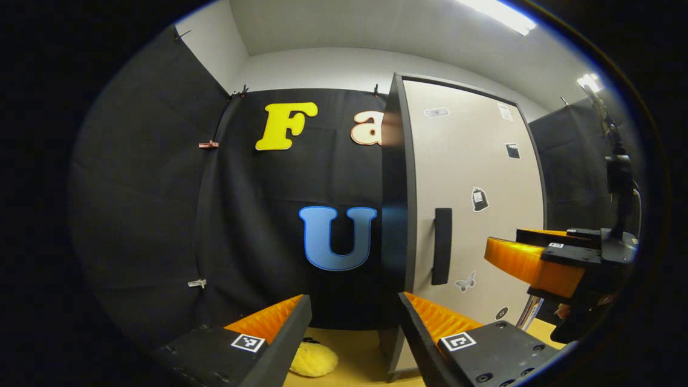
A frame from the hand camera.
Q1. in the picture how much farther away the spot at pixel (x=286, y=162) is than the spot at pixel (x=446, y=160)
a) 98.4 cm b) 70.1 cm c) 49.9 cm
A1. c

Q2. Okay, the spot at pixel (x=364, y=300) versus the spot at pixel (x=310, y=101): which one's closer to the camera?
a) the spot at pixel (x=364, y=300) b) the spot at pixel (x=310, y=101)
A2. a

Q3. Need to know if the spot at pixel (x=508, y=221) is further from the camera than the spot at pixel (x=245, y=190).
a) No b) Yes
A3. a

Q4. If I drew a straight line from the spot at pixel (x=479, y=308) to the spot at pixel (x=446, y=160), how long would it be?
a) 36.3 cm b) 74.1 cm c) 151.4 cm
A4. a

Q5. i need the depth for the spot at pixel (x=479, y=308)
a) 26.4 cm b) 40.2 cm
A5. a

